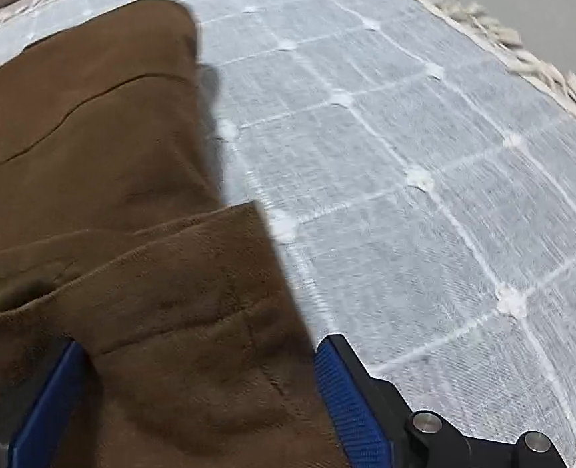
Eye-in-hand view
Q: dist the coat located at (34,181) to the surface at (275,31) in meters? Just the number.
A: 0.215
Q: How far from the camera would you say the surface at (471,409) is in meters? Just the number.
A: 0.128
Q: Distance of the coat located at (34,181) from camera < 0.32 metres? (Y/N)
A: Y
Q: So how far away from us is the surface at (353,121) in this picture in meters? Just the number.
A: 0.219
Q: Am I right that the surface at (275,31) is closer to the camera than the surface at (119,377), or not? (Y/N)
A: N
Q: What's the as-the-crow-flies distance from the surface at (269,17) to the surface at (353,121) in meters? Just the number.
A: 0.149
